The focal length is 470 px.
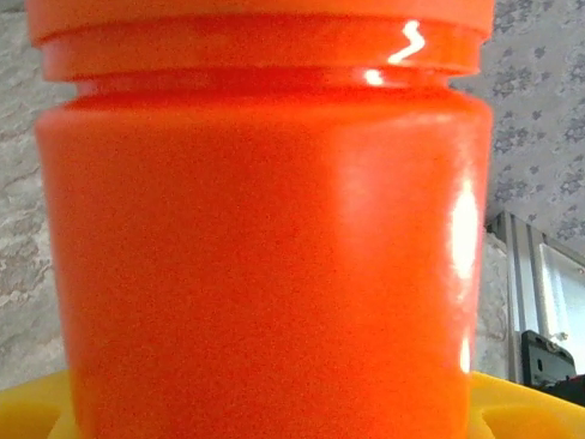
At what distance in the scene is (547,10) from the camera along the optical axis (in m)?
0.547

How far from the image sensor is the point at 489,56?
597 millimetres

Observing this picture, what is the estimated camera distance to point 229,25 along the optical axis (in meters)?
0.044

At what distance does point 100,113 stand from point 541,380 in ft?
1.983

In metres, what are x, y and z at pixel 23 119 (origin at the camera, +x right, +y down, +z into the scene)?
(-0.263, -0.098, 0.441)

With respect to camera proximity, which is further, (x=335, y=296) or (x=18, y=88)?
(x=18, y=88)

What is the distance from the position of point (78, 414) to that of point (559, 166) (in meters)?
0.736

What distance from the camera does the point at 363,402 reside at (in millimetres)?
52

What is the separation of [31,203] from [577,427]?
16.76 inches

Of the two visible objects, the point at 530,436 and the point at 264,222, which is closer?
the point at 264,222

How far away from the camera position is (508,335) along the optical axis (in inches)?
22.74

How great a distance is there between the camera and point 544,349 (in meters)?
0.574

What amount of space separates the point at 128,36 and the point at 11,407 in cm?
5.6

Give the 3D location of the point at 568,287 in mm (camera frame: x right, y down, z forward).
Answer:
(396, 97, 694)

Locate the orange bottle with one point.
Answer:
(261, 280)

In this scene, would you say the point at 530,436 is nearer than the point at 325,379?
No

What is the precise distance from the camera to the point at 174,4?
0.142 feet

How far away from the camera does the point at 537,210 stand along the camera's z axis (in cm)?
72.7
